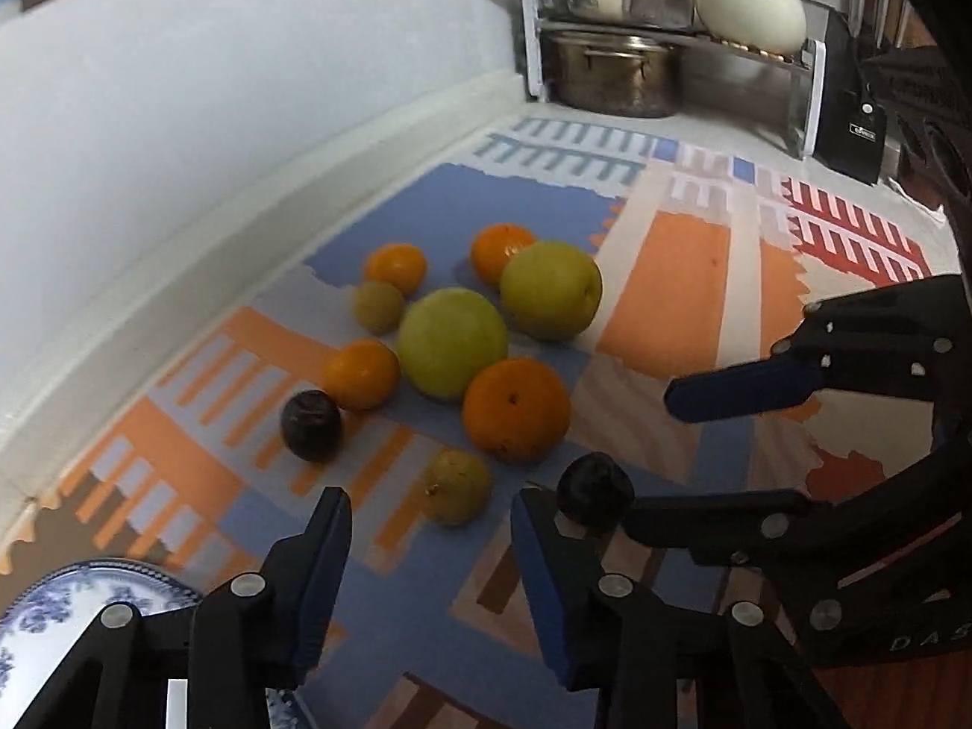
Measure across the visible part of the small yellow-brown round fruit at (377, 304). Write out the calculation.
Real span ≈ 2.7 cm
Opposite edges: (366, 330), (387, 282)
Span in pixels = √((387 - 366)² + (330 - 282)²) = 52 px
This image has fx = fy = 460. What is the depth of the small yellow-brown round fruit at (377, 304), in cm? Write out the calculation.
Depth = focal length · real span / span in pixels = 460 · 2.7 / 52 = 23.9 cm
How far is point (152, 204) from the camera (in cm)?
23.6
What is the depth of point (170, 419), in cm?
22.5
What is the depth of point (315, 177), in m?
0.327
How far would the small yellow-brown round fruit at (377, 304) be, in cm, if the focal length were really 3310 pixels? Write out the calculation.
Depth = focal length · real span / span in pixels = 3310 · 2.7 / 52 = 171.9 cm
